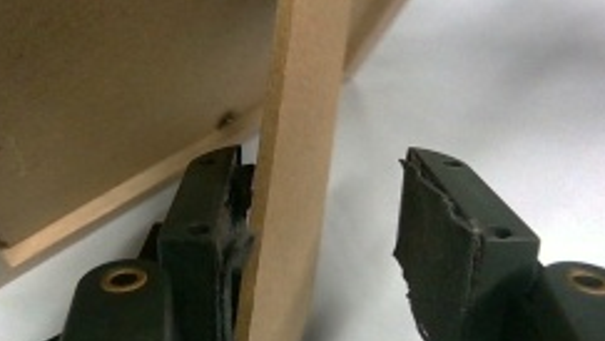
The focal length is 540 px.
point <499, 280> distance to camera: 7.7 centimetres
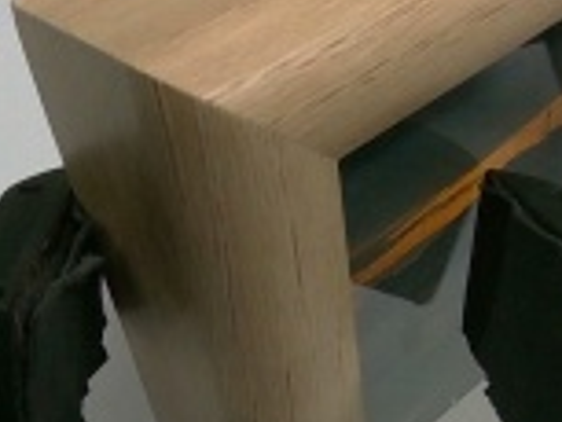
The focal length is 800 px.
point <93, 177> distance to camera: 8.1 centimetres
